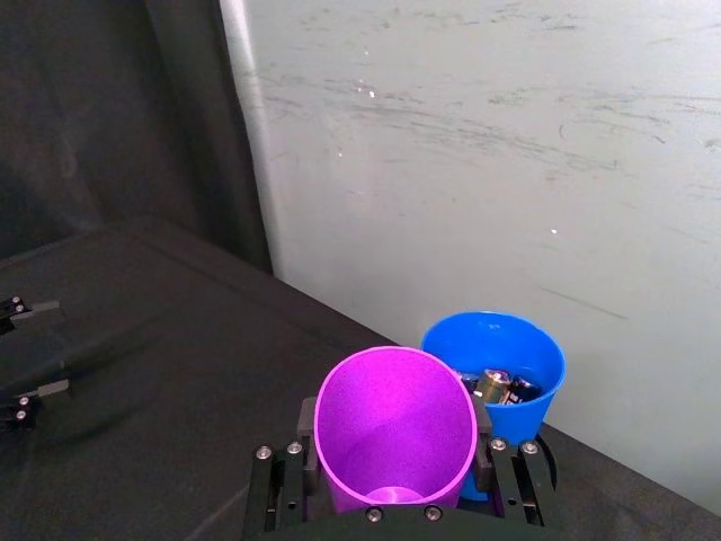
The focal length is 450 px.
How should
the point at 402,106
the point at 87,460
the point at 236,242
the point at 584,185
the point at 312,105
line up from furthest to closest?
the point at 236,242
the point at 312,105
the point at 402,106
the point at 584,185
the point at 87,460

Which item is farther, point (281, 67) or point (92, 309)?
point (281, 67)

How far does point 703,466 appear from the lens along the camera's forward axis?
55.9 centimetres

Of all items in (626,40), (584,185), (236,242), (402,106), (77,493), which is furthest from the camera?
(236,242)

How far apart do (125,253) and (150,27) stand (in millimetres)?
362

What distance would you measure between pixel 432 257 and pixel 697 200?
0.375 m

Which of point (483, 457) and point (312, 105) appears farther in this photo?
point (312, 105)

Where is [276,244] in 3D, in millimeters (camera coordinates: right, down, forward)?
(-202, -66, 1082)

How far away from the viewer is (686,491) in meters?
0.589

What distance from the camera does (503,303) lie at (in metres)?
0.677

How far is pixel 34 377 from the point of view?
44.7 centimetres

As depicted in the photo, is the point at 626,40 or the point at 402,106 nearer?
the point at 626,40

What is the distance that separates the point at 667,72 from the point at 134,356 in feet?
1.976

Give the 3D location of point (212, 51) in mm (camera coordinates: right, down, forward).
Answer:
(-259, -386, 774)

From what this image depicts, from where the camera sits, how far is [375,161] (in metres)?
0.743

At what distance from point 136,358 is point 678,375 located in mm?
626

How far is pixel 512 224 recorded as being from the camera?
1.996ft

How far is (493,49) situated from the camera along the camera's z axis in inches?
20.70

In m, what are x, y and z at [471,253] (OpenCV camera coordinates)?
(0.171, -0.028, 0.680)

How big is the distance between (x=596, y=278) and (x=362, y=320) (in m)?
0.521

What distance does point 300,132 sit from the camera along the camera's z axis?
2.800 feet

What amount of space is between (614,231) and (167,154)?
2.352ft

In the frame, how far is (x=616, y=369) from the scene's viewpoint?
58.7 cm
